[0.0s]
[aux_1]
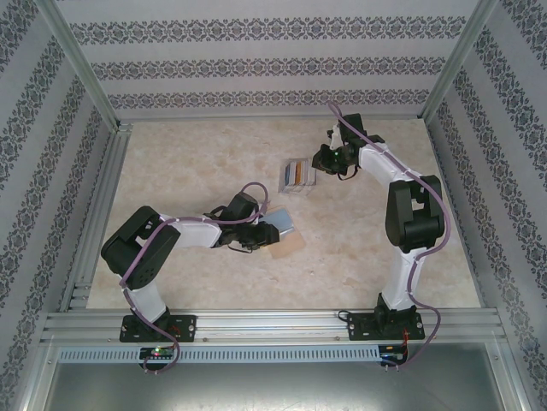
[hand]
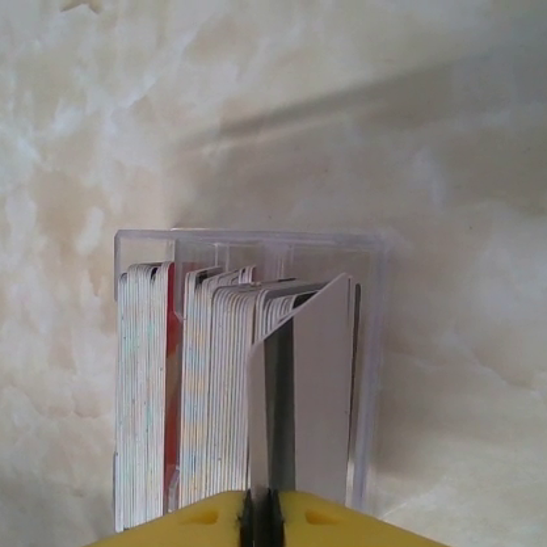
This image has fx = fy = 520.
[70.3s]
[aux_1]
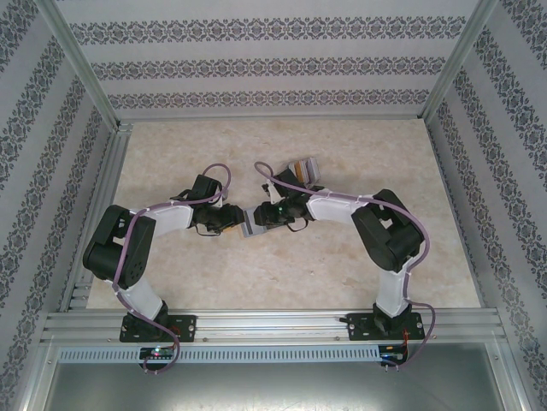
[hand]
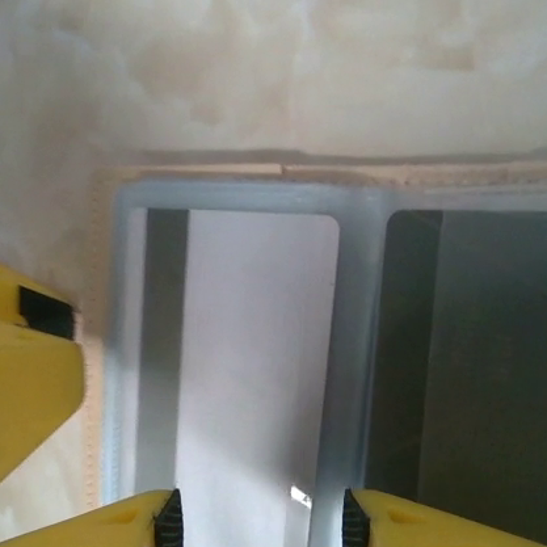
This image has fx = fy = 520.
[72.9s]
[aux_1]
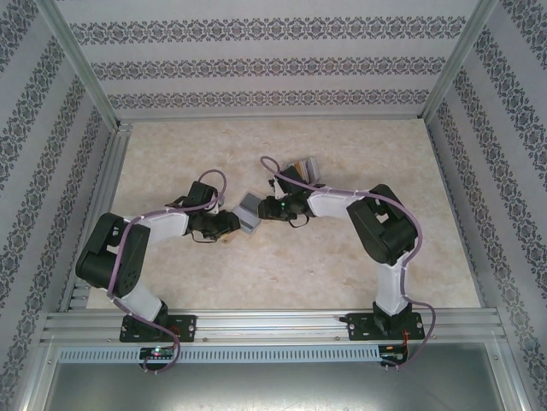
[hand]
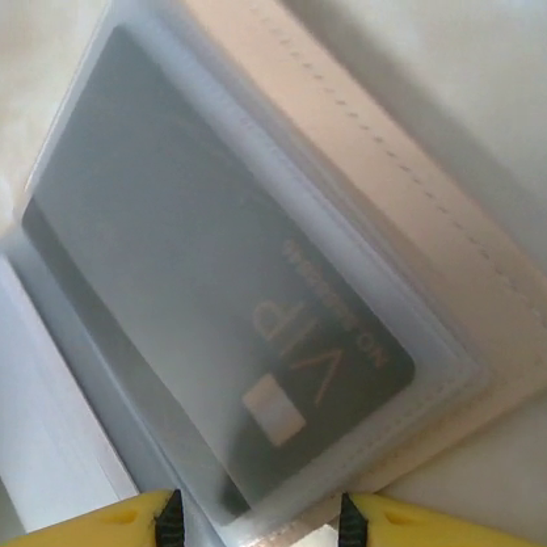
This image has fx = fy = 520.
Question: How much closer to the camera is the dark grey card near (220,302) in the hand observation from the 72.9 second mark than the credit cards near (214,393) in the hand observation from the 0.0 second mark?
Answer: 3cm.

